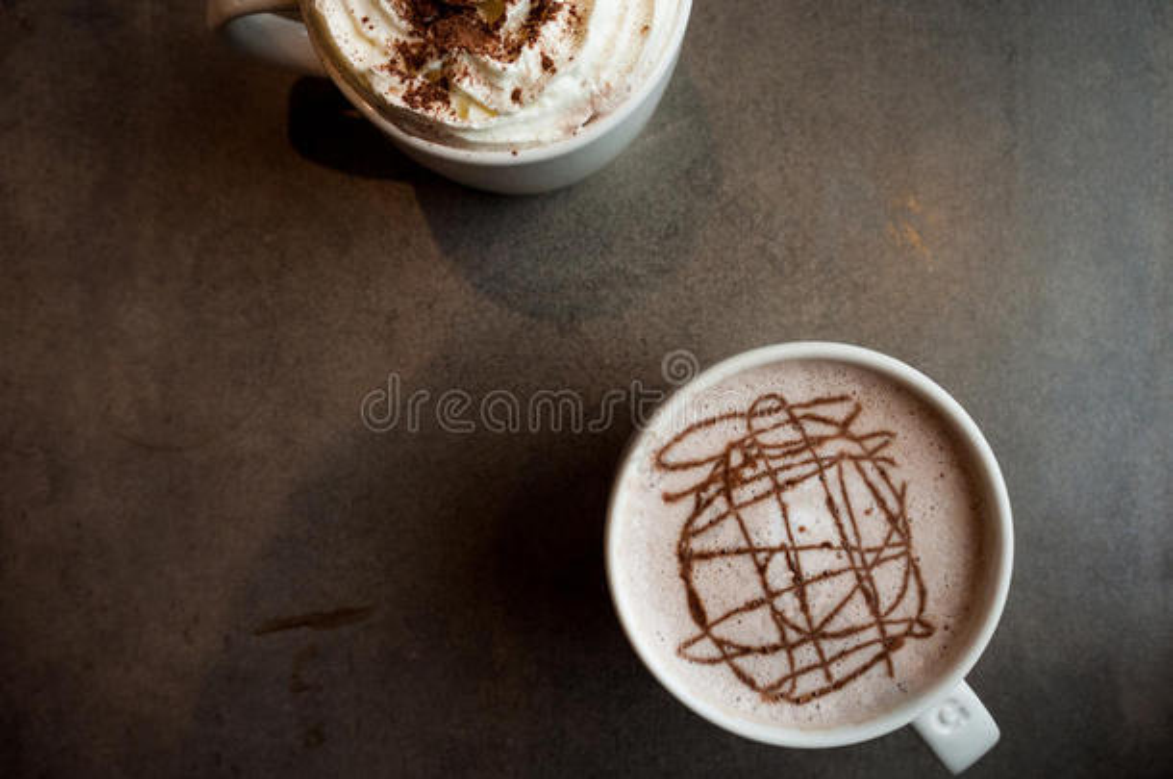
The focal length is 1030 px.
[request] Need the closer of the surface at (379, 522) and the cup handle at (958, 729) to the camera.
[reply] The cup handle at (958, 729)
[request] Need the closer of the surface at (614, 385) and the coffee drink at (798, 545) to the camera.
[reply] The coffee drink at (798, 545)
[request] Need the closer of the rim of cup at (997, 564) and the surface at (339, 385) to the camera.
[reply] The rim of cup at (997, 564)
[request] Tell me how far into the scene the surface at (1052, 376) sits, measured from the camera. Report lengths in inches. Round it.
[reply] Roughly 12 inches
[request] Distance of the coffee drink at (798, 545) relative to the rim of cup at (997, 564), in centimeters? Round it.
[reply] Roughly 5 centimeters
